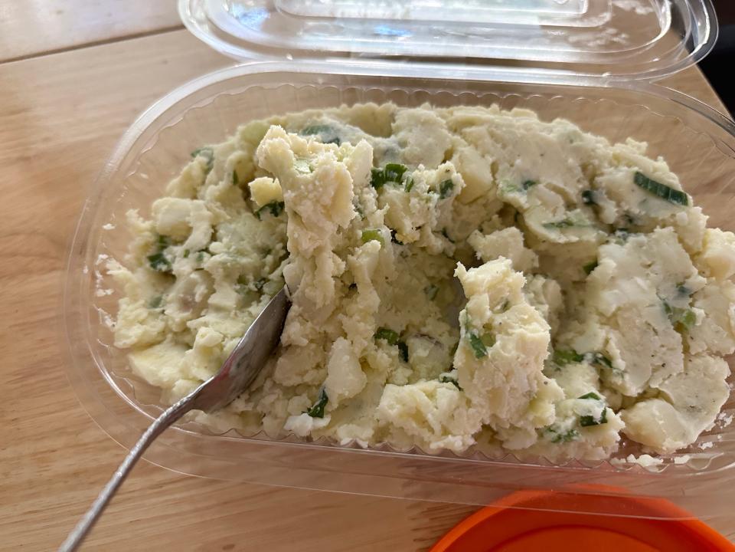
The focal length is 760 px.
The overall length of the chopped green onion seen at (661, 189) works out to 16 millimeters.
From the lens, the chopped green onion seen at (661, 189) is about 200 millimeters away.
